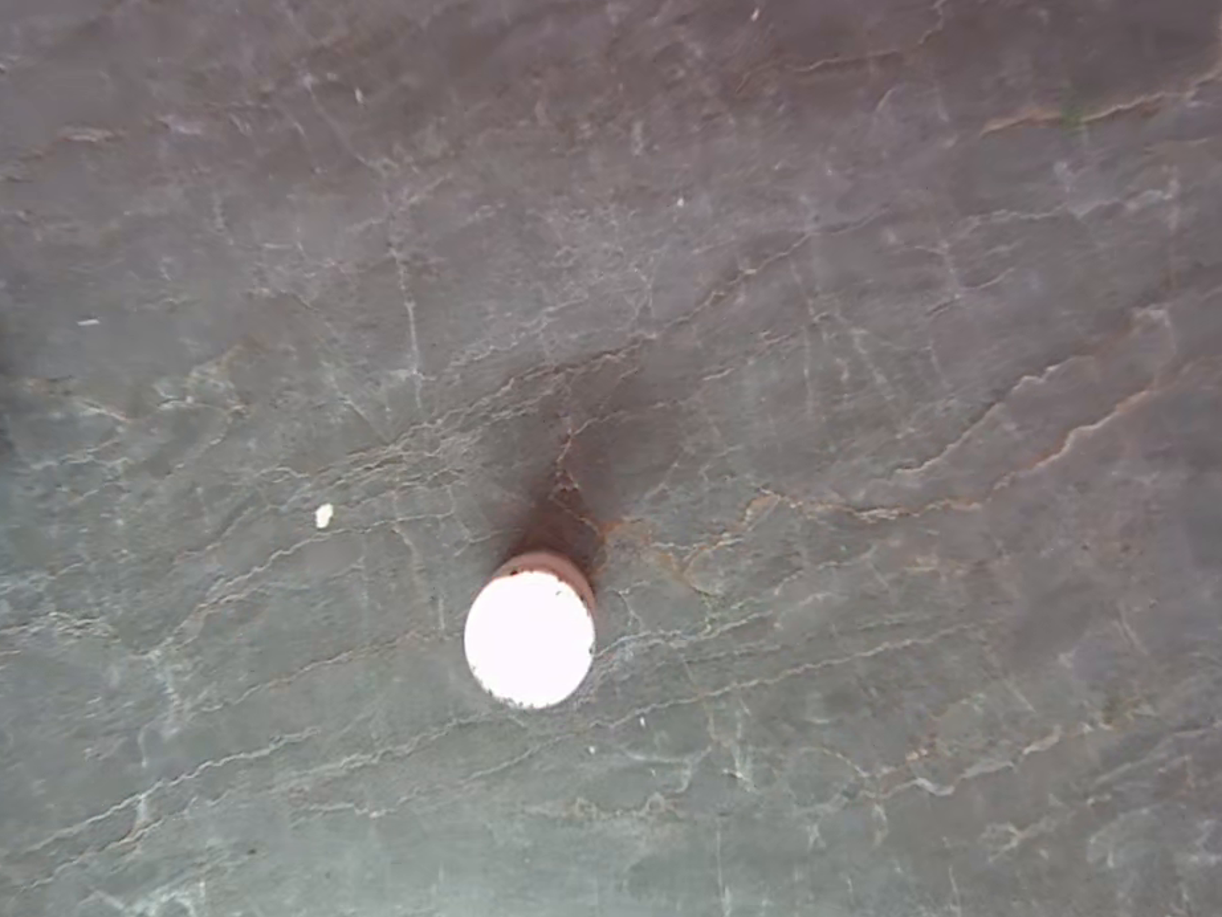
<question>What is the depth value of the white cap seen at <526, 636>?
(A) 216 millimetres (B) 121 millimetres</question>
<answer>A</answer>
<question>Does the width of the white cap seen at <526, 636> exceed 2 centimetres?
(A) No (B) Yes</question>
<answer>B</answer>
